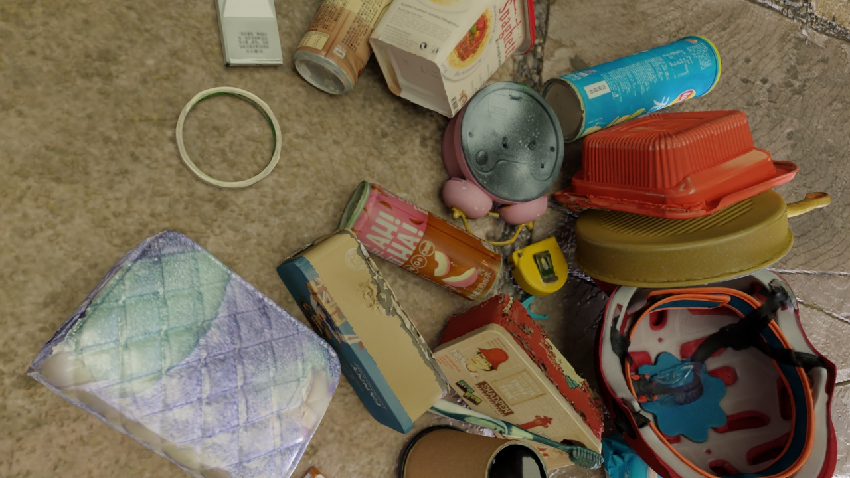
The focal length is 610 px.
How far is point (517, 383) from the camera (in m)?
0.54
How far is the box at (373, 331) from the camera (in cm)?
51.8
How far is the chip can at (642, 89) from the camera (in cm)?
67.0
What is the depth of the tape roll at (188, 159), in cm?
51.6
